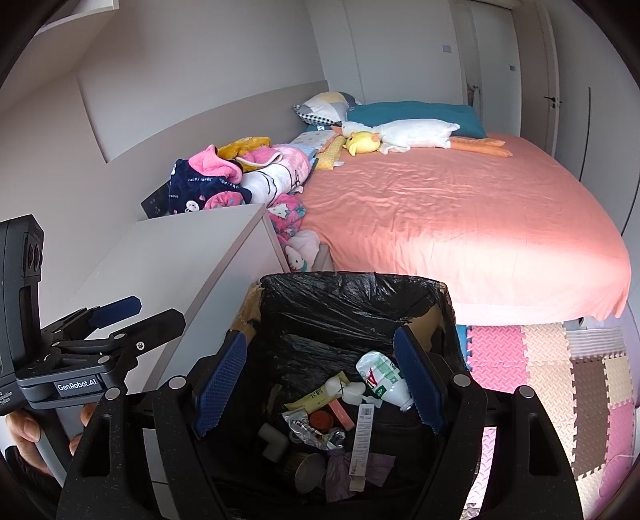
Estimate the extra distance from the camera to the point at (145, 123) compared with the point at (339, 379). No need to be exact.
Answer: The distance from the camera to the point at (145, 123) minus the distance to the point at (339, 379) comes out to 10 cm.
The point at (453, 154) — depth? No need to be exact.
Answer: The camera sees the point at (453, 154) at a depth of 114 cm.
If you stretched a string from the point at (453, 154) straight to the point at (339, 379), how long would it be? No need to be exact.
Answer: Going straight from the point at (453, 154) to the point at (339, 379) covers 132 cm.
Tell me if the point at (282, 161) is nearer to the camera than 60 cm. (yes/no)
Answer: no
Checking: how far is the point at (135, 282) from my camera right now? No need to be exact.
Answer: Seen from the camera, the point at (135, 282) lies at a depth of 35 cm.
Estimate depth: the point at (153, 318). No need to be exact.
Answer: The distance from the camera to the point at (153, 318) is 12 cm.
